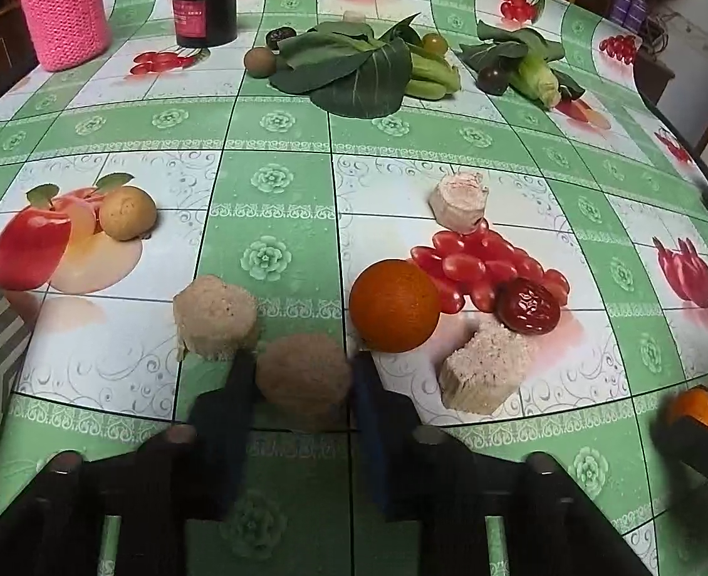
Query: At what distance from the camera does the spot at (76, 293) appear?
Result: 12.8 centimeters
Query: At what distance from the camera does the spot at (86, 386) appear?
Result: 11.0 centimeters
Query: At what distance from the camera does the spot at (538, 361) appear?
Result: 14.5 centimeters
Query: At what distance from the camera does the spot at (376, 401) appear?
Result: 9.7 centimeters
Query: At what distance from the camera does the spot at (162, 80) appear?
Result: 22.7 centimeters
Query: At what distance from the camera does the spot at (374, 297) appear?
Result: 12.1 centimeters
